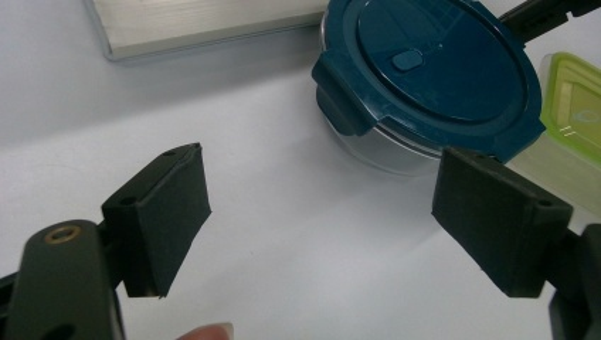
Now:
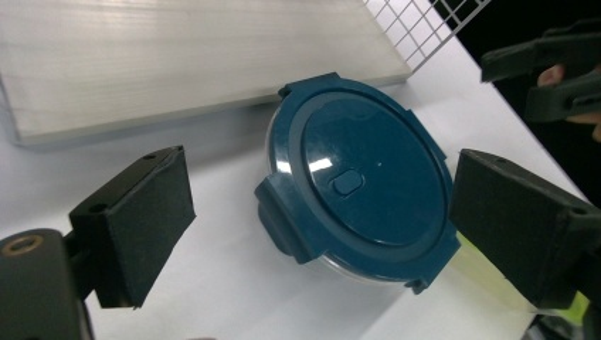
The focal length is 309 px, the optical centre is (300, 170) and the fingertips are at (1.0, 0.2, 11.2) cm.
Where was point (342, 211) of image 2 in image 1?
[402, 85]
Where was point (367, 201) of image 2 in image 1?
[430, 78]
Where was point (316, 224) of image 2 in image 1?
[374, 93]
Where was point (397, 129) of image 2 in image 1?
[458, 15]
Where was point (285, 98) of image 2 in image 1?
out of view
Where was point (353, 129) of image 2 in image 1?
[410, 14]
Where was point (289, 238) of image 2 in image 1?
[349, 114]
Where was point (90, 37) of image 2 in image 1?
out of view
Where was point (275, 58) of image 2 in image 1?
out of view
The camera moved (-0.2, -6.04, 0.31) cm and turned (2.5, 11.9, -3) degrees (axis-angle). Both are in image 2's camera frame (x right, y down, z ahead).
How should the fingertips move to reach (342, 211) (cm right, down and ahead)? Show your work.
Same point in image 1: (402, 85)
Lens distortion: small
With the camera's turn undone = (402, 85) rotated by (-2.5, -11.9, 3) degrees = (337, 106)
Disparity in y = 106 − 211 = -105 px
Pixels from centre = 106 − 170 = -64 px
Depth = (focal length × move down − pixels from centre × move ahead) ÷ disparity = (309 × (-6.04) − (-64) × 0.31) ÷ (-105) = (-1866.36 − (-19.84)) ÷ (-105) = -1846.52 ÷ (-105) = 17.6 cm
Right of the camera = (x − centre x) × depth ÷ focal length = (342 − 300) × 17.6 ÷ 309 = 2.4 cm
Down from the camera = (y − centre y) × depth ÷ focal length = (211 − 170) × 17.6 ÷ 309 = 2.3 cm
Offset = (right, down, depth) − fingertips = (2.4, 2.3, 17.6) − (1.0, 0.2, 11.2) = (1.4, 2.1, 6.4) cm
Would the fingertips close on that exact spot? no
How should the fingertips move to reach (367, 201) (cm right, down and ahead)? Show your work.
Same point in image 1: (430, 78)
Lens distortion: small
With the camera's turn undone = (430, 78) rotated by (-2.5, -11.9, 3) degrees = (362, 103)
Disparity in y = 103 − 201 = -98 px
Pixels from centre = 103 − 170 = -67 px
Depth = (focal length × move down − pixels from centre × move ahead) ÷ disparity = (309 × (-6.04) − (-67) × 0.31) ÷ (-98) = (-1866.36 − (-20.77)) ÷ (-98) = -1845.59 ÷ (-98) = 18.8 cm
Right of the camera = (x − centre x) × depth ÷ focal length = (367 − 300) × 18.8 ÷ 309 = 4.1 cm
Down from the camera = (y − centre y) × depth ÷ focal length = (201 − 170) × 18.8 ÷ 309 = 1.9 cm
Offset = (right, down, depth) − fingertips = (4.1, 1.9, 18.8) − (1.0, 0.2, 11.2) = (3.1, 1.7, 7.6) cm
Would the fingertips close on that exact spot? no
